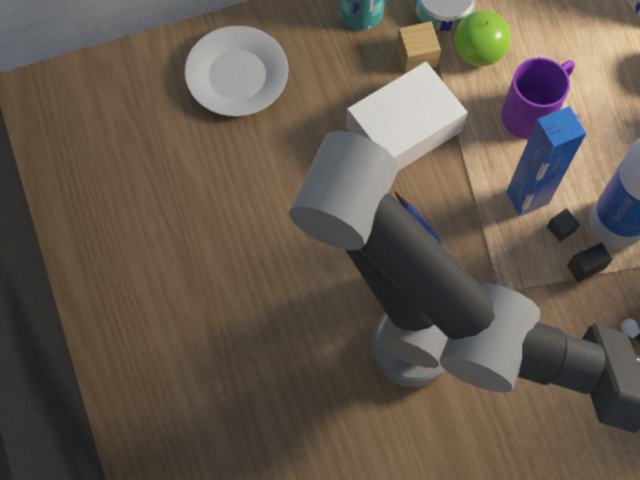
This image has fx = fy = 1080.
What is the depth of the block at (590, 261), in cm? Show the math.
Real size ≈ 5.1 cm
Edges: (571, 271), (607, 253)
Apparent size = √((607 − 571)² + (271 − 253)²) = 40 px
Distance from the camera = focal length × real size ÷ apparent size = 1080 × 5.1 ÷ 40 = 137.7 cm
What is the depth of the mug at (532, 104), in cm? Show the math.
Real size ≈ 11.5 cm
Edges: (521, 138), (549, 59)
Apparent size = √((549 − 521)² + (138 − 59)²) = 84 px
Distance from the camera = focal length × real size ÷ apparent size = 1080 × 11.5 ÷ 84 = 147.9 cm
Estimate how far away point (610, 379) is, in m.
1.083
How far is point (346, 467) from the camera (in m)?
1.336
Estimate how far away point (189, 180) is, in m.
1.476
